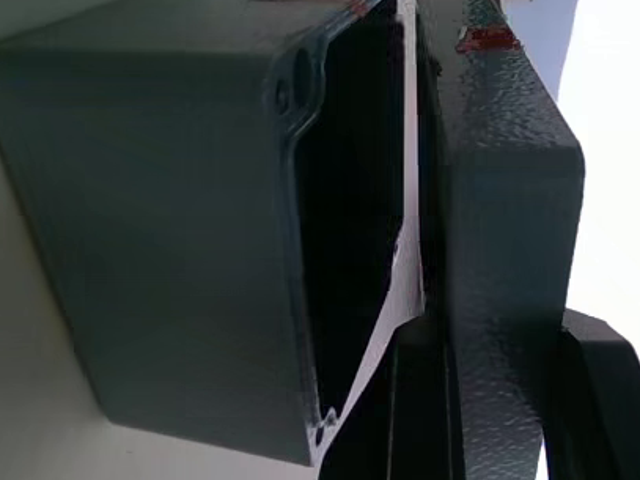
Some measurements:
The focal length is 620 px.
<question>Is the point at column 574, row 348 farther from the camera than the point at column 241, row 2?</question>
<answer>nope</answer>
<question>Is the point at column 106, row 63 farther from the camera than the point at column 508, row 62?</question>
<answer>nope</answer>
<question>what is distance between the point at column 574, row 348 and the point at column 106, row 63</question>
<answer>2.6 inches</answer>
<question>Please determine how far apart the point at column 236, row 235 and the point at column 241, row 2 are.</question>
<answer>1.5 inches</answer>
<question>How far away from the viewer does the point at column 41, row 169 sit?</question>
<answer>3.3 inches</answer>
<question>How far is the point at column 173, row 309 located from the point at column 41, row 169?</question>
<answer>1.0 inches</answer>
